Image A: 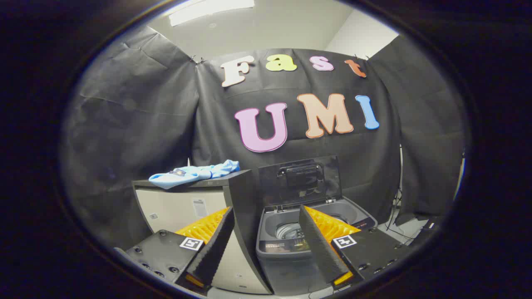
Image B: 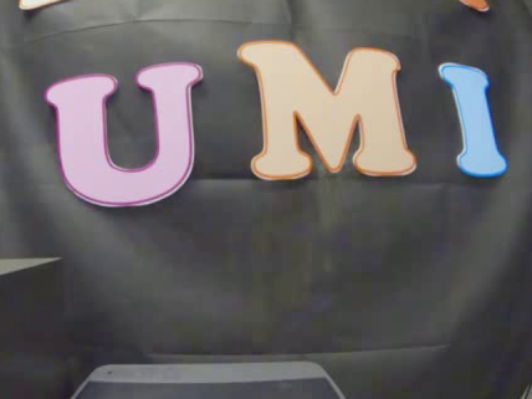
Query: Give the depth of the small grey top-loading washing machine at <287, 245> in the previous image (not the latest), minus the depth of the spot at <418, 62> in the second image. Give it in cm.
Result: -50.2 centimetres
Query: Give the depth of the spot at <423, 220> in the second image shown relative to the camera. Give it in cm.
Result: 73.1 centimetres
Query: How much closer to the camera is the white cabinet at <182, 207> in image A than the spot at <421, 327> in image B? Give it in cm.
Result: 41.1 centimetres
